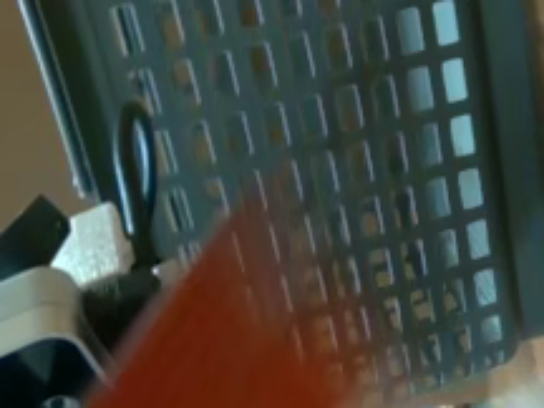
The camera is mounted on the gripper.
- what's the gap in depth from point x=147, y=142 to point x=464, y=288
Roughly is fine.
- about 0.07 meters
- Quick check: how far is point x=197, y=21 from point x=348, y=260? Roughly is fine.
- about 0.17 meters
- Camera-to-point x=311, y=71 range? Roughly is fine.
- about 0.47 meters
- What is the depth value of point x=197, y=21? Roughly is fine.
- about 0.46 meters
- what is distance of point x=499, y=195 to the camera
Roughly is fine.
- about 0.52 meters
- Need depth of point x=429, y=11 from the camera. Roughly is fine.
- about 0.47 meters
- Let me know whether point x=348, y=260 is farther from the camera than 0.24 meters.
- yes
